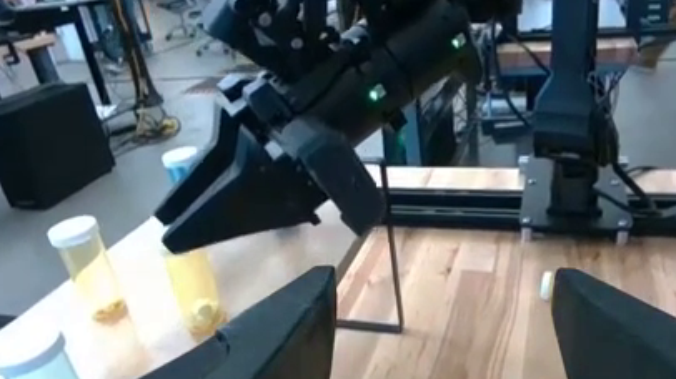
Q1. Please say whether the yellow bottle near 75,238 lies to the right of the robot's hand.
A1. No.

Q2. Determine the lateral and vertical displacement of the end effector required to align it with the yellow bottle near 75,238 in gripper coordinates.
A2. 205 mm left and 73 mm down.

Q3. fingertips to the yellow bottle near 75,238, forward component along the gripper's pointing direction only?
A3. 191 mm.

